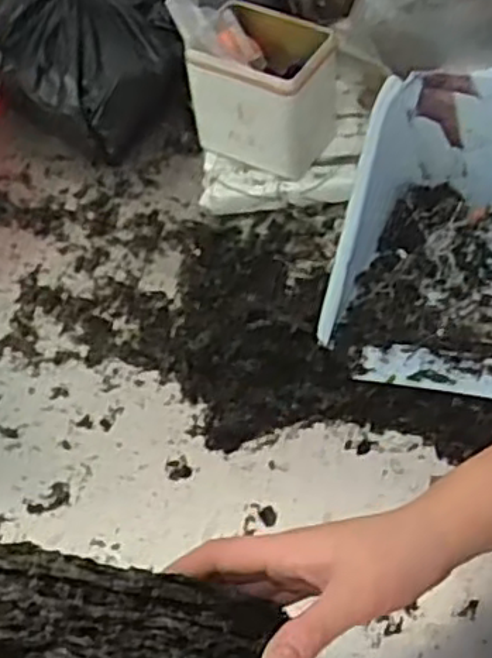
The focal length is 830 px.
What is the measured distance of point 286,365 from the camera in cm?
68.2

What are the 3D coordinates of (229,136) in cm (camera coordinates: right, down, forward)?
(-1.5, -17.9, 80.3)

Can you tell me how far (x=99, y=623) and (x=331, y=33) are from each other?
55.8cm

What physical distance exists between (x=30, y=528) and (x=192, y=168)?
39.9cm

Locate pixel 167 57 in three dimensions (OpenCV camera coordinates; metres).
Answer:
(-0.077, -0.266, 0.859)

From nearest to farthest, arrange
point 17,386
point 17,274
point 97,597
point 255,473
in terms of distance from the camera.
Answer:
point 97,597 → point 255,473 → point 17,386 → point 17,274

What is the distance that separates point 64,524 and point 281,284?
281mm

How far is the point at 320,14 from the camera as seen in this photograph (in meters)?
0.853

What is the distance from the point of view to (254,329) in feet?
2.288

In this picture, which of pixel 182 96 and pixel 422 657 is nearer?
pixel 422 657

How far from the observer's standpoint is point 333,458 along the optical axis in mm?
639

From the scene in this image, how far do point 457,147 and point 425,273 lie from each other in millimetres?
113

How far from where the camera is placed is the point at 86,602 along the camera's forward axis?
37.6 centimetres

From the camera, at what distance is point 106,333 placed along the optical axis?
74.0 centimetres

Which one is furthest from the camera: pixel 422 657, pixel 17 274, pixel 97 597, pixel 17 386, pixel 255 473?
pixel 17 274

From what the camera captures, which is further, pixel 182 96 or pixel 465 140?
pixel 182 96

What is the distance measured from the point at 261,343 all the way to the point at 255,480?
118mm

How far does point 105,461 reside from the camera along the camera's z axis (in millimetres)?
664

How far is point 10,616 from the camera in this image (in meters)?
0.382

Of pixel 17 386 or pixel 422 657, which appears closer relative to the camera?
pixel 422 657

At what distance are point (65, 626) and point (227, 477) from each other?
0.915 ft

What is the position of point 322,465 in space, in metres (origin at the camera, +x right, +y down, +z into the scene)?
(0.059, 0.105, 0.637)

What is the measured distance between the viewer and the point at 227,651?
378mm
